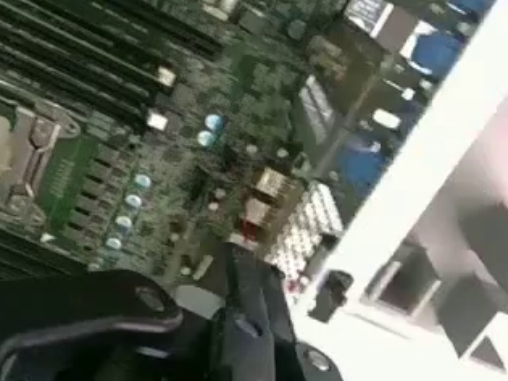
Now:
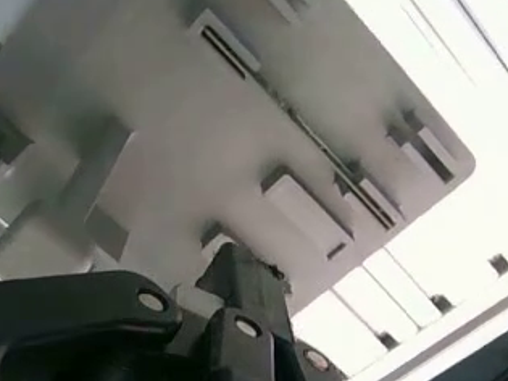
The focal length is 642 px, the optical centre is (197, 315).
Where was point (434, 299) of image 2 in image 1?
out of view
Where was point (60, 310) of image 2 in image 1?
on the gripper
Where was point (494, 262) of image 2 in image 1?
out of view
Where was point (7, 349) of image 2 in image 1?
on the gripper
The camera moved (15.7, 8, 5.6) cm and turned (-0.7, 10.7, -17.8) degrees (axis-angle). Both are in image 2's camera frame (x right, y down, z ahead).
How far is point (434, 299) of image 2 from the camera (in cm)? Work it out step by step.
Same point in image 1: out of view, so can't triangulate
Depth ≈ 39.0 cm
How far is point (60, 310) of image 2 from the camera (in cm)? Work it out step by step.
Same point in image 1: it moves with the camera, so can't triangulate
Depth ≈ 10.3 cm
